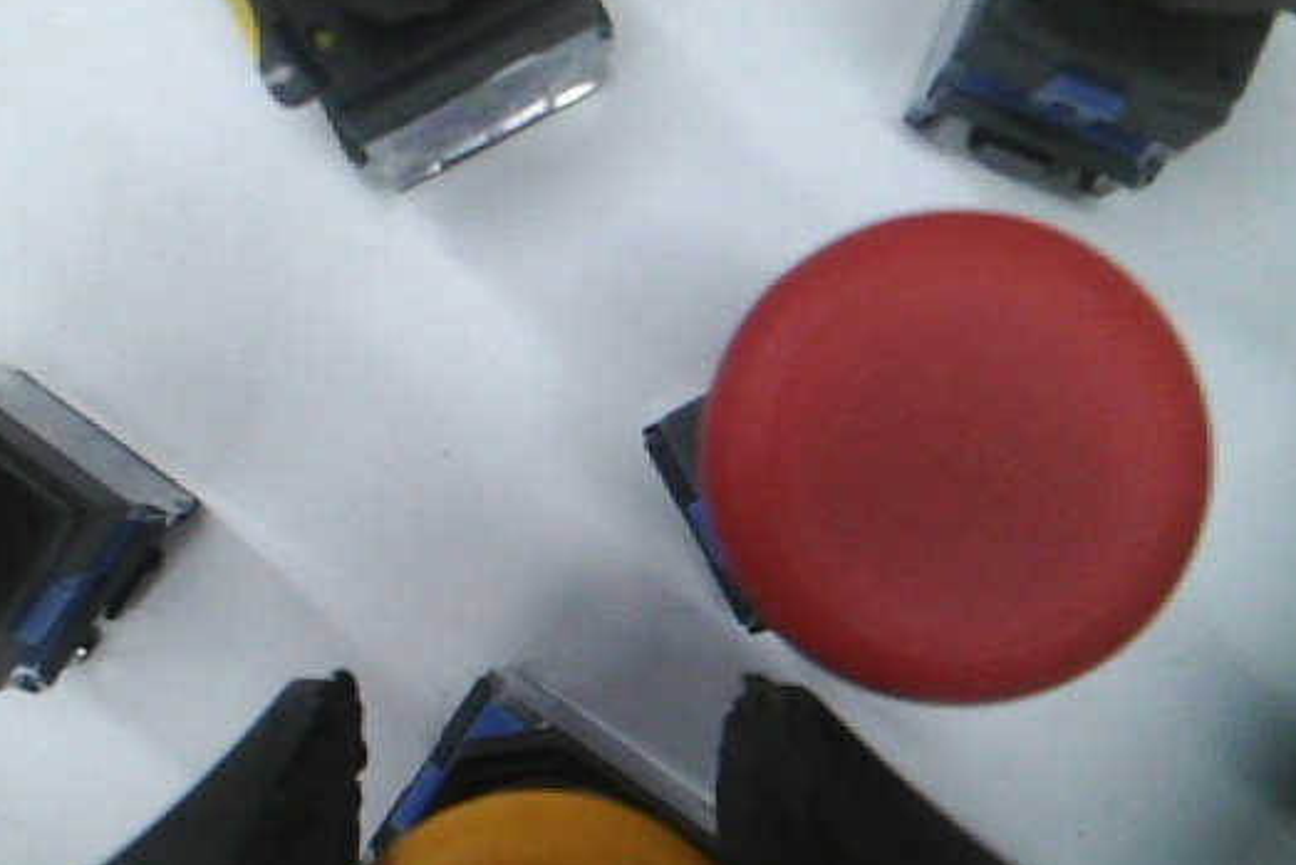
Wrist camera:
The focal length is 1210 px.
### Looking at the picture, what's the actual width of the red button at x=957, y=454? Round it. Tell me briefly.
Roughly 0.04 m.

